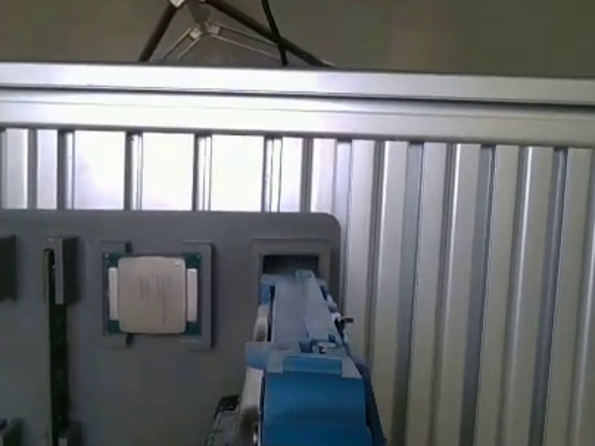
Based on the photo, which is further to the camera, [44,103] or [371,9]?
[371,9]

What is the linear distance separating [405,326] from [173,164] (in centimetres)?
16.2

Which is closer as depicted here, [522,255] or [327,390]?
[327,390]

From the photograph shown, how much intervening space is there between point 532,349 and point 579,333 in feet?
0.094

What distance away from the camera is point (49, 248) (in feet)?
0.960

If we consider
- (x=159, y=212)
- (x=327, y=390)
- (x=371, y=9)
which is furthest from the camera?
(x=371, y=9)

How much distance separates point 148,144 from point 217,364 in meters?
0.131

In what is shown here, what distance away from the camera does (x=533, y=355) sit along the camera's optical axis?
0.338 metres

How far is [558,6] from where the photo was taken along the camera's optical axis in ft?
3.758

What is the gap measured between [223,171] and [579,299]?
215 mm

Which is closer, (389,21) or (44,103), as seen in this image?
(44,103)

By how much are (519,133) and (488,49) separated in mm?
883

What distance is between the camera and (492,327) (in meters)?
0.336

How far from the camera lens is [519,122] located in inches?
13.08

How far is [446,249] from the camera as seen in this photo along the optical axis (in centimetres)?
33.4

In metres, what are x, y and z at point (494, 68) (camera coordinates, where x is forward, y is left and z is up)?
(1.136, -0.371, 0.293)

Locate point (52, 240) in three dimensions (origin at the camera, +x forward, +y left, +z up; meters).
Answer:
(0.292, 0.129, -0.009)

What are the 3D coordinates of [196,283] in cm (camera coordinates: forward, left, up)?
(30.7, 5.5, -3.3)

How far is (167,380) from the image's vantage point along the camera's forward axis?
322mm

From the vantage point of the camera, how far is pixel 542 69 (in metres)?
1.142

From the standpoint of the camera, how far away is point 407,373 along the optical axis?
1.101 ft

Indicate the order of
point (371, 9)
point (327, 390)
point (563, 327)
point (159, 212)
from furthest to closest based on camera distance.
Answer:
point (371, 9)
point (563, 327)
point (159, 212)
point (327, 390)

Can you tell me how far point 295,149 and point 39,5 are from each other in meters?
0.995
